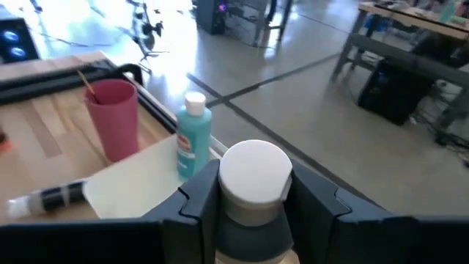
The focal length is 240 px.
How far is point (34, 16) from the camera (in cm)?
296.7
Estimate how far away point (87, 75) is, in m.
0.59
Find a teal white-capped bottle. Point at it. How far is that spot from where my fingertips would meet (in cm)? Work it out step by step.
Where the fingertips would meet: pixel (256, 170), depth ~ 10.9 cm
Teal white-capped bottle: pixel (194, 114), depth ~ 32.5 cm
Forward = object depth - fingertip depth = 32.5 - 10.9 = 21.6 cm
Right of the fingertips ~ -6.3 cm
Down from the fingertips ~ -3.9 cm
Total distance = sqrt(forward**2 + right**2 + down**2) = sqrt(21.6**2 + (-6.3)**2 + (-3.9)**2) = 22.8 cm
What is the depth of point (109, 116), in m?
0.35
